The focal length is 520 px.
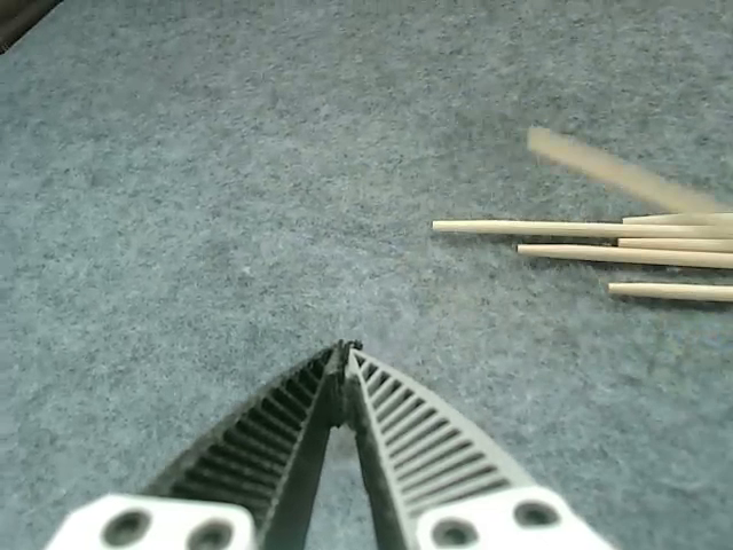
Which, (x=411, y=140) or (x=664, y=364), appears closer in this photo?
(x=664, y=364)

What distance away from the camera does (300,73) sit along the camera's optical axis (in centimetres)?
30.2

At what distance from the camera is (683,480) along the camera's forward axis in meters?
0.168

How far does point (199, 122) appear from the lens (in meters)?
0.291

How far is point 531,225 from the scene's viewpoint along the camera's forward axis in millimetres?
222

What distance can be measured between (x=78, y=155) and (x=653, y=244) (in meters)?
0.290

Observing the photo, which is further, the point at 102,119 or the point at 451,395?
the point at 102,119

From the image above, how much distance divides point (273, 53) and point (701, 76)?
0.234 meters

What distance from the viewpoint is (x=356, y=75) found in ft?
0.965

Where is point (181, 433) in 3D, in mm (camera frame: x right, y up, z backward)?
(-66, -62, -197)

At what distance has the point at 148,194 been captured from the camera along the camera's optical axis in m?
0.265

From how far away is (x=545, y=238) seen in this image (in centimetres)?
22.2

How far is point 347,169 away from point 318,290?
6.9cm

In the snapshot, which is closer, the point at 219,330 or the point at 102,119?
the point at 219,330

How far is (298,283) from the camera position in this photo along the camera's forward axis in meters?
0.224

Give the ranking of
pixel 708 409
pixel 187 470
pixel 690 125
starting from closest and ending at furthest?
pixel 187 470
pixel 708 409
pixel 690 125

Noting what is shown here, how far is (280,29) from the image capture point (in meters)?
0.329

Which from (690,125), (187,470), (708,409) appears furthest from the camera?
(690,125)

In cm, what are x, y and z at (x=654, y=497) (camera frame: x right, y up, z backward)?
(9.5, -7.3, -16.6)

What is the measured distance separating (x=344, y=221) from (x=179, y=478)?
0.166 meters

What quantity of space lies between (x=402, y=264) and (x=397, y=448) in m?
0.133

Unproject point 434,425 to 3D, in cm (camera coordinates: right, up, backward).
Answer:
(1.5, -3.0, -10.1)

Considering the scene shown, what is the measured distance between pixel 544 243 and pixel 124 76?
0.272 m
